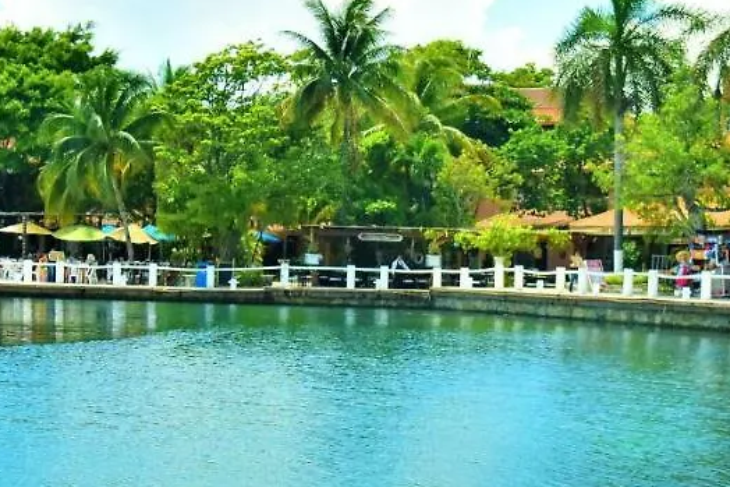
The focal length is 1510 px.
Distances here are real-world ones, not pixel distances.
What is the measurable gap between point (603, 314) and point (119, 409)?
20.5 meters

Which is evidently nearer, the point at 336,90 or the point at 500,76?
the point at 336,90

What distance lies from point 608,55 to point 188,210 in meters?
14.4

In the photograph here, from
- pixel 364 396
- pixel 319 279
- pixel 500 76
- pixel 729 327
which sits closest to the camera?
pixel 364 396

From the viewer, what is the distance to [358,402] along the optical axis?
21316 mm

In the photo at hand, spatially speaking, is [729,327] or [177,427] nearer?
[177,427]

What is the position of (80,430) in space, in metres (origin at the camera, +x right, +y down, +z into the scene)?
(-3.47, 2.27, 18.36)

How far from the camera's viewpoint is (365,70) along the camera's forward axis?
49.9m

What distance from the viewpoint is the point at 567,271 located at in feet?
141

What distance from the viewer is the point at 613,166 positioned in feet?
150

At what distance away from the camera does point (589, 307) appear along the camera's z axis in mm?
38976

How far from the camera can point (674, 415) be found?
20.4m

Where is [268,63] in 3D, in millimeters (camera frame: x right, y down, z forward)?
(-3202, -5929, 50964)

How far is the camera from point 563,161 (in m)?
52.4

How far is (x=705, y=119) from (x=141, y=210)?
2367 cm

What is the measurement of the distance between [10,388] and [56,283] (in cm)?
2580

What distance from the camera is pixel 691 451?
17.1 m

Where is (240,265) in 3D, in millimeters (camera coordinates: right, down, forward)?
(-4143, 756, 50554)

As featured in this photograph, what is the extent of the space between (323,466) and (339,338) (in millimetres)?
17660

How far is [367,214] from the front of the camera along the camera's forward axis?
51769mm

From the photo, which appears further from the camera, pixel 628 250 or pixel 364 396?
pixel 628 250

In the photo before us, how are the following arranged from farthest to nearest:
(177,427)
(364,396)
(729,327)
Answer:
1. (729,327)
2. (364,396)
3. (177,427)

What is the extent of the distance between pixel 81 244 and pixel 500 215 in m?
17.5
